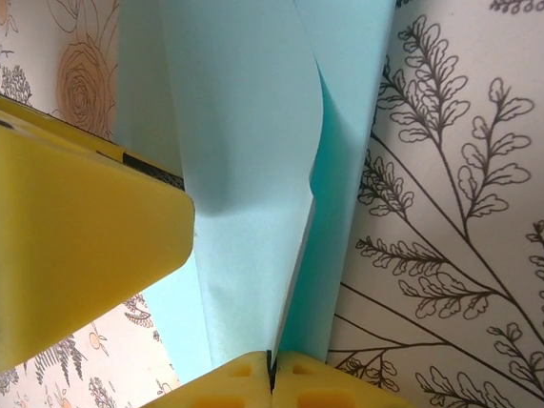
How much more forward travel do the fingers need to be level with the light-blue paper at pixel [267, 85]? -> 1.9 cm
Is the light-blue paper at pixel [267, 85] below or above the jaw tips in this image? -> above
